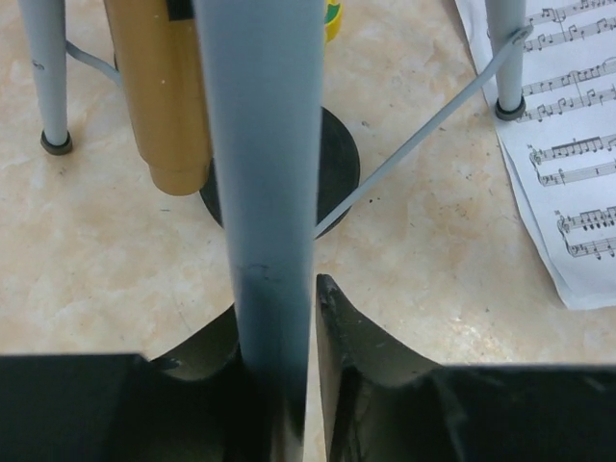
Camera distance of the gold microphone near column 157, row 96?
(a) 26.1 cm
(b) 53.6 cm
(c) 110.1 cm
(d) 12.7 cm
(d) 12.7 cm
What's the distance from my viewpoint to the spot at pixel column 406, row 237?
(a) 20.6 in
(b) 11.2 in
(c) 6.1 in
(b) 11.2 in
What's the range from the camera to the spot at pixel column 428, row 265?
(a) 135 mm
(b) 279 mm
(b) 279 mm
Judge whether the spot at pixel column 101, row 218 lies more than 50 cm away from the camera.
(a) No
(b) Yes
(a) No
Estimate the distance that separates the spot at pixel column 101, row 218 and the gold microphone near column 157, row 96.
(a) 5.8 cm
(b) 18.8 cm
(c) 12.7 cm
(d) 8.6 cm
(b) 18.8 cm
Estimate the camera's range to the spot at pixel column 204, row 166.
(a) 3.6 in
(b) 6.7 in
(b) 6.7 in
